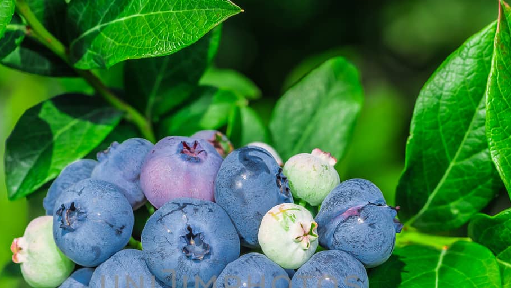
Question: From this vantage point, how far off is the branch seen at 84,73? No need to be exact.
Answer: 18 cm

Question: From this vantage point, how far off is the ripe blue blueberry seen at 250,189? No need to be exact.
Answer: 15 cm

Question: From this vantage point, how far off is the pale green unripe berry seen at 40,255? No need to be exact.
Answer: 16 cm

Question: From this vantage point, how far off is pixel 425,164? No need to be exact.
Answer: 18 cm

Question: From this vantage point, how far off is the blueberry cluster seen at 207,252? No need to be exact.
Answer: 15 cm

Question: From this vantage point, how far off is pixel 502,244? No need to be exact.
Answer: 16 cm

